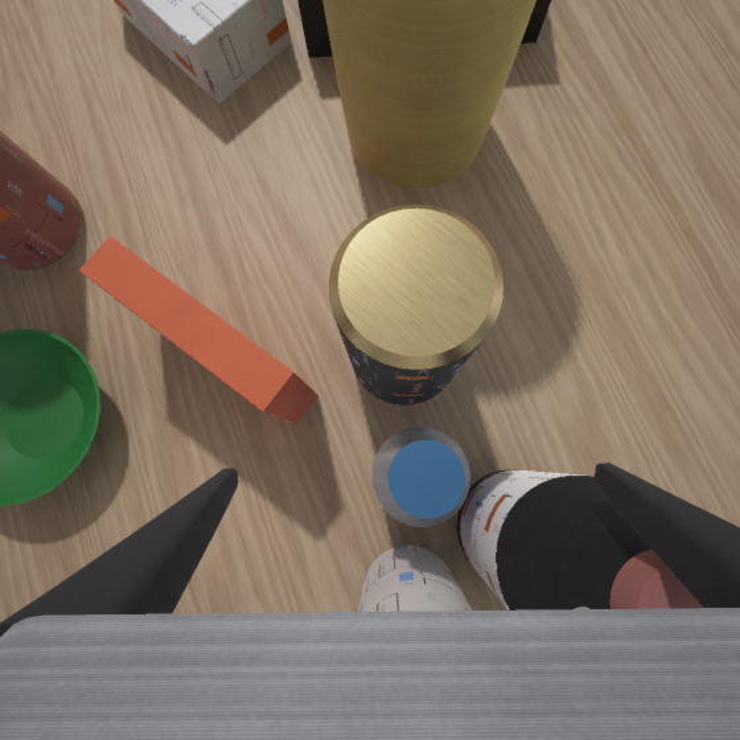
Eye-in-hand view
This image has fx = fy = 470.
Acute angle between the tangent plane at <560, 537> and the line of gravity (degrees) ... 30
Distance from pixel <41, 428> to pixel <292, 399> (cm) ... 17.0
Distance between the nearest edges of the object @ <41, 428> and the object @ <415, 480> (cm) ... 15.7
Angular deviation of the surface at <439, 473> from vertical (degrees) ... 90
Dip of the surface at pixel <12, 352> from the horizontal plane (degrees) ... 47
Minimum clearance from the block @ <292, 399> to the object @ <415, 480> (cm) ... 5.1
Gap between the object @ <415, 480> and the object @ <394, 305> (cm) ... 1.7
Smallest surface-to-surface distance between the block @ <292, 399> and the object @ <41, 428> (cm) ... 4.0
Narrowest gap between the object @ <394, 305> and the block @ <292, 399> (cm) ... 2.6
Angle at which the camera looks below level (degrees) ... 79
